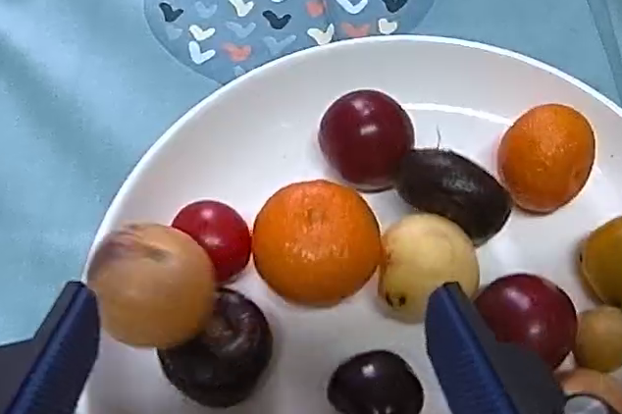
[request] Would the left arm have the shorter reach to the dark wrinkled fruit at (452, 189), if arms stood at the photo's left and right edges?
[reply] no
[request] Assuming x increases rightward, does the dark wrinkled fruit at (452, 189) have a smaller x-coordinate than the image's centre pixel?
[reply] no
